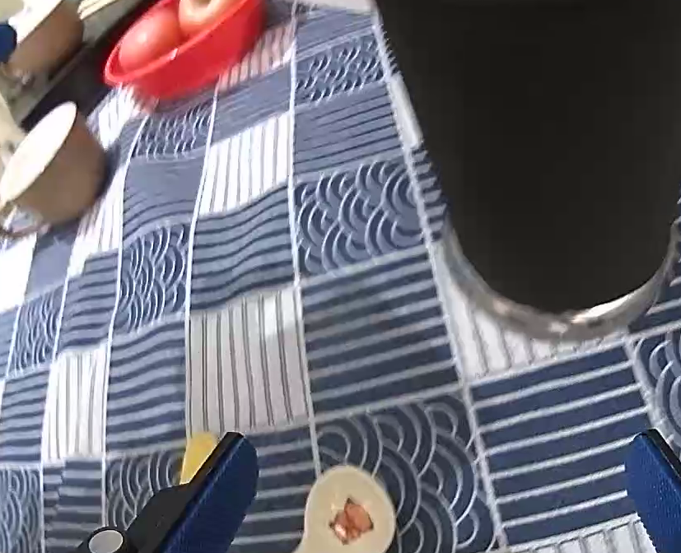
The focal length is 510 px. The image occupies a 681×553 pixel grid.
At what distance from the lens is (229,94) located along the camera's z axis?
40.8 centimetres

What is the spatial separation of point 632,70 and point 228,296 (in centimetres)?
23.9

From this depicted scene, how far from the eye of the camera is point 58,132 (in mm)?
370

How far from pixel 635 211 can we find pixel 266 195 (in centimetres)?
22.6

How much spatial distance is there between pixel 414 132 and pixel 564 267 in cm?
15.8

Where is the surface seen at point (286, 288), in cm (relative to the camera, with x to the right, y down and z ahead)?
(-2.9, 0.6, 27.3)

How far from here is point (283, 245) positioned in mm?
289

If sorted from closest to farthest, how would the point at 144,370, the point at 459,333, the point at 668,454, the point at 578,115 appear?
the point at 668,454, the point at 578,115, the point at 459,333, the point at 144,370

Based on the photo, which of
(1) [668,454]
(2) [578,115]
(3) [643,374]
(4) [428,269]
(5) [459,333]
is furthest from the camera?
(4) [428,269]

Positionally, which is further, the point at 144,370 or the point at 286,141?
the point at 286,141

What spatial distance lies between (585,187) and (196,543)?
0.133 m

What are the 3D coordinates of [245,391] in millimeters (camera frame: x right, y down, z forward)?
(-50, 58, 252)

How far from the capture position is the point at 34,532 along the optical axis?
0.873 ft

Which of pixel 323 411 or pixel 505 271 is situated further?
pixel 323 411

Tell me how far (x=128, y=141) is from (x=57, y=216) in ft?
0.304

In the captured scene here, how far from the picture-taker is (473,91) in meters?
0.118

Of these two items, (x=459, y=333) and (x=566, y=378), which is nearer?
(x=566, y=378)

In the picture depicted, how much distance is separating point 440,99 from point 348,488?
0.153 metres

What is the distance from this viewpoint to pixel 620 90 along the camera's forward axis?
0.333 feet

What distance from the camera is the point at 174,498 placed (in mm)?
89

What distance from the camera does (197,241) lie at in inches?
12.62

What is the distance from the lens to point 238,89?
1.332 feet

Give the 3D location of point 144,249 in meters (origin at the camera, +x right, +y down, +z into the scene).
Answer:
(-0.138, -0.020, 0.337)
